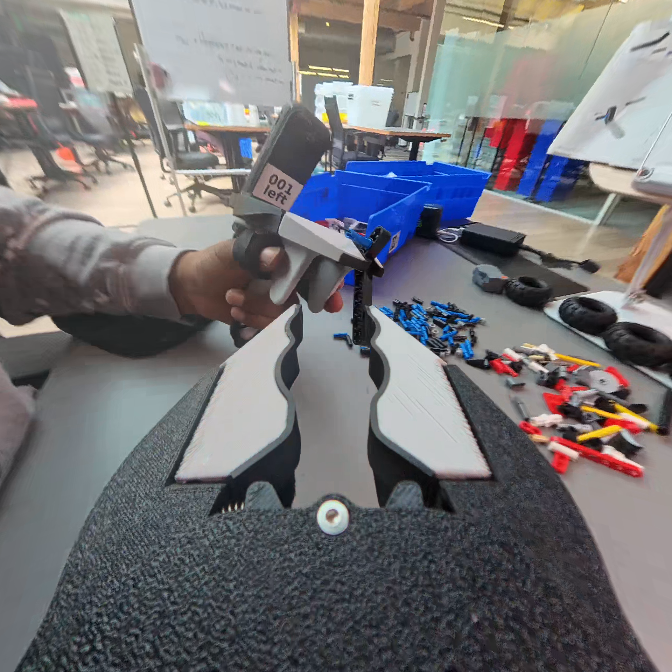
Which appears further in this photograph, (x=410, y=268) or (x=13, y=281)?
(x=410, y=268)

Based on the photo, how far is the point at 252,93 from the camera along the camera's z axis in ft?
6.44

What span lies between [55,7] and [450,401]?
639.6cm

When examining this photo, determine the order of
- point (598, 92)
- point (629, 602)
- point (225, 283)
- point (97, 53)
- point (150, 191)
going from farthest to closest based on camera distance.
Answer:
point (150, 191) → point (97, 53) → point (598, 92) → point (225, 283) → point (629, 602)

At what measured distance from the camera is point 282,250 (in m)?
0.19

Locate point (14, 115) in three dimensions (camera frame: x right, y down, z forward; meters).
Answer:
(-3.363, -2.306, 2.946)

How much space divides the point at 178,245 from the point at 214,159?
3.13 metres

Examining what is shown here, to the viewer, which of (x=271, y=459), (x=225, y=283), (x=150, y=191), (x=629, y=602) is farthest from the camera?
(x=150, y=191)

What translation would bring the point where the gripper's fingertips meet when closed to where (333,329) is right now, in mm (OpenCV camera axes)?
(-3, 7, 180)

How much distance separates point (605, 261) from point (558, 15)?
3.29 m

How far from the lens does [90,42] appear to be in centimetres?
157.0

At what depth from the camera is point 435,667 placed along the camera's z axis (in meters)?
0.04

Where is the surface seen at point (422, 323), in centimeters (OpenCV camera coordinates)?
(10.4, -1.5, 34.1)

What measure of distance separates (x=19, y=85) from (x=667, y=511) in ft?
18.32

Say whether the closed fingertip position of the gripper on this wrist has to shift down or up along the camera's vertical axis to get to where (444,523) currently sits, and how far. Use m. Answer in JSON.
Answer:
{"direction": "down", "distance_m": 0.048}

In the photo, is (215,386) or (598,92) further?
(598,92)

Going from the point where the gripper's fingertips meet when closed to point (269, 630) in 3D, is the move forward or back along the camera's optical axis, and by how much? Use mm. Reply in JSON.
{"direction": "back", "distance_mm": 113}

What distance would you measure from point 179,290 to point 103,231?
0.335ft

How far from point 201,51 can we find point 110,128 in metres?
3.52

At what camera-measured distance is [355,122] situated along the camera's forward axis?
392.7 centimetres

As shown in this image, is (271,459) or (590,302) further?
(590,302)

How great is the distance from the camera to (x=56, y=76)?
335.0 centimetres

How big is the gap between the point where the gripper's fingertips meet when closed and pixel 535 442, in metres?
0.20

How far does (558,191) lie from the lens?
13.171ft

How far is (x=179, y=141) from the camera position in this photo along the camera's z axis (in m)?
3.02

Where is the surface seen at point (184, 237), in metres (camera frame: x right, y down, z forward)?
(-0.294, -0.192, 0.548)

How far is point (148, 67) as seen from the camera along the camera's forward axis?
1.71 metres
